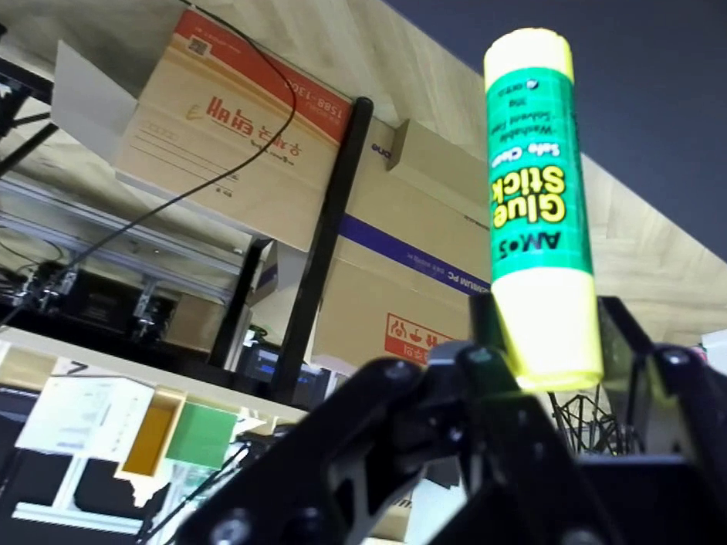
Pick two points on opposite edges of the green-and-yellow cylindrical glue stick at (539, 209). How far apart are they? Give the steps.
Physical span ≈ 2.7 cm
Endpoints: (491, 214), (585, 205)
Span in the image = √((585 - 491)² + (214 - 205)²) = 94 px
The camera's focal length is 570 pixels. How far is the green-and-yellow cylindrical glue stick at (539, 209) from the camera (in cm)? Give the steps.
Distance = focal length × physical span / span in the image = 570 × 2.7 / 94 = 16.4 cm
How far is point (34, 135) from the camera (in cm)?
152.7
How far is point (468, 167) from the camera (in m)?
1.568
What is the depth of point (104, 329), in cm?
274.5
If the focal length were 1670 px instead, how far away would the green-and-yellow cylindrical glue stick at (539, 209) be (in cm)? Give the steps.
Distance = focal length × physical span / span in the image = 1670 × 2.7 / 94 = 48.0 cm
